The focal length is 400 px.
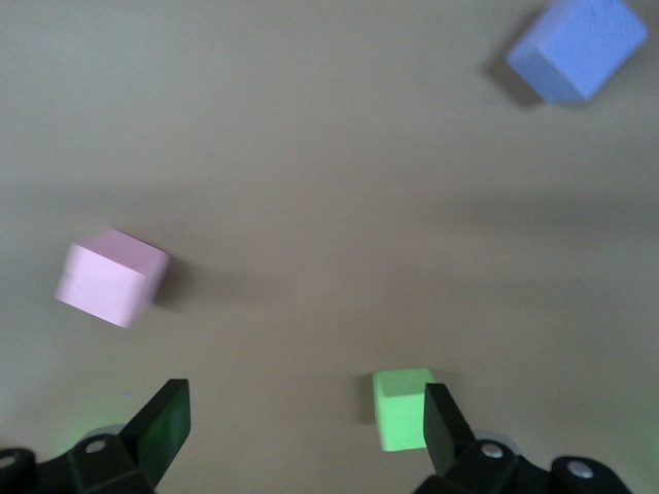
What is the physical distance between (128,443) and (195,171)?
0.31 meters

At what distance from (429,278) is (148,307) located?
11.85 inches

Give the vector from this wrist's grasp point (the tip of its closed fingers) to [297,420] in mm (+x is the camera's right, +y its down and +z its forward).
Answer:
(-32, 140, 311)

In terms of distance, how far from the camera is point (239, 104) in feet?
1.19

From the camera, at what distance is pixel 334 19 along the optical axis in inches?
13.39

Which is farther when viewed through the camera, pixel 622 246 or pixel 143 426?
pixel 622 246

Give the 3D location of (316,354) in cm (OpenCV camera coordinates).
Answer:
(-1.8, 11.5, 44.7)

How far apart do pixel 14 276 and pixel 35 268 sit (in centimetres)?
2.5

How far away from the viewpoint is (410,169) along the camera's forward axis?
0.38 metres

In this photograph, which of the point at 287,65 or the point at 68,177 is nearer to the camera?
the point at 287,65

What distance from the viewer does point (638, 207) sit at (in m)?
0.39

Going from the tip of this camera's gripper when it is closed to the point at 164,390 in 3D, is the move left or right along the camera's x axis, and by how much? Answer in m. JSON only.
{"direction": "left", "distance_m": 0.048}

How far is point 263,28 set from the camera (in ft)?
1.12

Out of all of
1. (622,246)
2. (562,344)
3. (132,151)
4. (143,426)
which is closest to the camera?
(143,426)

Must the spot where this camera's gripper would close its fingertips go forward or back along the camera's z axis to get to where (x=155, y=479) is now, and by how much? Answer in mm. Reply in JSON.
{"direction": "back", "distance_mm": 34}

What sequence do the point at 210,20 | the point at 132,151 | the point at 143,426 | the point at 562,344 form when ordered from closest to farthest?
the point at 143,426 → the point at 210,20 → the point at 132,151 → the point at 562,344

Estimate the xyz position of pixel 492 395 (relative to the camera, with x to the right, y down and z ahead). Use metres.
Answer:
(0.187, 0.169, 0.465)

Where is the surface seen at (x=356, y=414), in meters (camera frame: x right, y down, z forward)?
(0.029, 0.194, 0.473)

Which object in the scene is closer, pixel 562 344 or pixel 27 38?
pixel 27 38

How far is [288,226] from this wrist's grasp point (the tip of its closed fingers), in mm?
253

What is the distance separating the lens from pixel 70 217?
0.40 metres

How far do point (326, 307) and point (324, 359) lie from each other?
66 millimetres

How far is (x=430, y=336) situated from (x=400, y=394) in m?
0.08

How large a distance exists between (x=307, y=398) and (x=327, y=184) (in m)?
0.25

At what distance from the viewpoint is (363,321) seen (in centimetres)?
43.3

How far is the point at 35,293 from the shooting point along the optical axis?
42.2cm

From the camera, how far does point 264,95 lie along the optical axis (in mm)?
359
